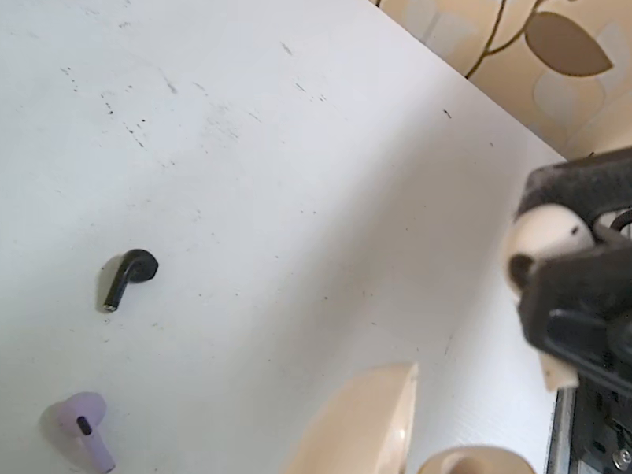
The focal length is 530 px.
| the point at x=20, y=230 observed depth | 306 mm |
| the point at x=126, y=449 distance to camera | 260 mm |
| the point at x=231, y=302 camera range | 318 mm |
